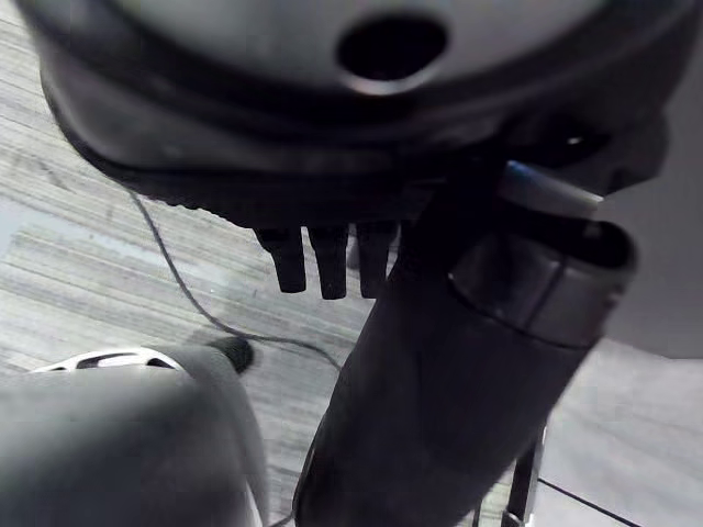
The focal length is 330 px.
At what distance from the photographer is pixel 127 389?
161mm

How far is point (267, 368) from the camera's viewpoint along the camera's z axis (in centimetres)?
65.2

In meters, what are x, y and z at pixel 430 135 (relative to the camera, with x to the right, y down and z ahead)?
(0.010, -0.022, 0.051)

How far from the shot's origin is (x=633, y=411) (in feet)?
1.680

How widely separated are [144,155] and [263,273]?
0.631 meters

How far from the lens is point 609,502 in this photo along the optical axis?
1.625 feet

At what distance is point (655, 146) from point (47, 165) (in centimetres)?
83.8

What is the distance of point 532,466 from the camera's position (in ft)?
2.137

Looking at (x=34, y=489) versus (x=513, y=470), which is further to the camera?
(x=513, y=470)

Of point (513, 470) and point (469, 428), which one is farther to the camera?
point (513, 470)

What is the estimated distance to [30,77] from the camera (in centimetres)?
60.4

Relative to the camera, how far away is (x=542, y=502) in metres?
0.600

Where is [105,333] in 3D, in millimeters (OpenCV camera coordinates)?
(-456, 100, 584)

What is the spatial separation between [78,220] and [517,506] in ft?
3.193

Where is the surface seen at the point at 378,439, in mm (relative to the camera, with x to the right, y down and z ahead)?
(2, 31, 63)

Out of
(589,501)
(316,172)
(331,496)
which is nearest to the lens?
(316,172)

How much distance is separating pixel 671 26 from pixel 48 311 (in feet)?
2.588

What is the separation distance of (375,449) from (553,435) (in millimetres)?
718

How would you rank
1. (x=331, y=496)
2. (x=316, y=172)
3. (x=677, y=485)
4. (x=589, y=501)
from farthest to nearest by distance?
1. (x=589, y=501)
2. (x=677, y=485)
3. (x=331, y=496)
4. (x=316, y=172)

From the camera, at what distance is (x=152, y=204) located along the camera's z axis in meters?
0.624

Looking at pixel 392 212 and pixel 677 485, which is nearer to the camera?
pixel 392 212

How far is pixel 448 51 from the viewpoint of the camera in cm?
4.1
